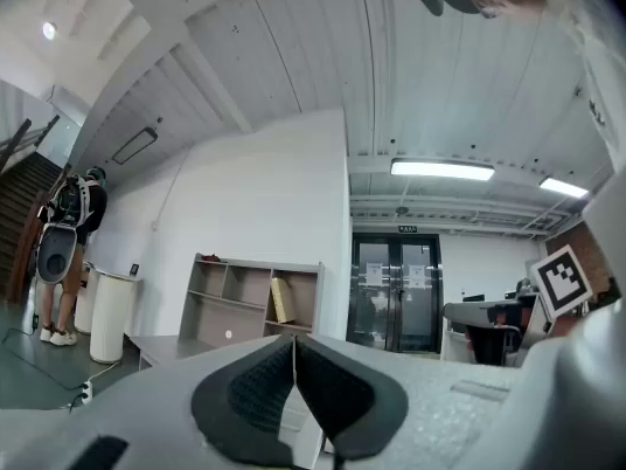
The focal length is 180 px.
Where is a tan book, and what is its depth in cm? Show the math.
Pixel: (282, 292)
Endpoints: (278, 278), (287, 322)
Apparent size = √((287 - 278)² + (322 - 278)²) = 45 px
Real size ≈ 22.4 cm
Distance from the camera = focal length × real size / apparent size = 180 × 22.4 / 45 = 89.6 cm
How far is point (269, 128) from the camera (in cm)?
160.1
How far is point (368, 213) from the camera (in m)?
3.265
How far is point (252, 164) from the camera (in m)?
1.474
